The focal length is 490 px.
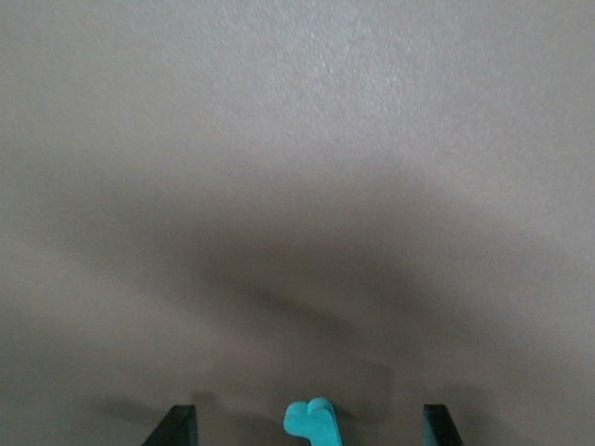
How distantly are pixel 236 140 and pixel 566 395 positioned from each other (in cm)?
14.1

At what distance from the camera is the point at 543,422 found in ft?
0.528

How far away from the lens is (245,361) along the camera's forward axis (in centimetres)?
16.5

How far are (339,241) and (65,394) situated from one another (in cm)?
10.8

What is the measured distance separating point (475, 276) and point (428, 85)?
0.207 ft

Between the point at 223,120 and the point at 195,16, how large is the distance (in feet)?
0.102

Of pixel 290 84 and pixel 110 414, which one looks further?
pixel 110 414

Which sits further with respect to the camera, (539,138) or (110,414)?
(110,414)

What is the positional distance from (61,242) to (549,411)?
0.175m

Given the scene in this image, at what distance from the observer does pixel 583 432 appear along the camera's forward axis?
6.32 inches

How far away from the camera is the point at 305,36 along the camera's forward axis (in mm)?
147

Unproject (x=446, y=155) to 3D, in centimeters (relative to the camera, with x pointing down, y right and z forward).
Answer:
(-2.1, 4.7, 14.9)

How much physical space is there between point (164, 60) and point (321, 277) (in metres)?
0.083

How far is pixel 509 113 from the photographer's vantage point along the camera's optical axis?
14.6 cm

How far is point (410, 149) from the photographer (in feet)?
0.492

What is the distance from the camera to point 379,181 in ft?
0.499

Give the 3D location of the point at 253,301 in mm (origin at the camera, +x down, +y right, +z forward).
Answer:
(26, -14, 161)

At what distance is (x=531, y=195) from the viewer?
0.490ft

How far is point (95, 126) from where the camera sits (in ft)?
0.512

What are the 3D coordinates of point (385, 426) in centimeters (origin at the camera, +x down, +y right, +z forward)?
(7.2, 3.1, 16.5)
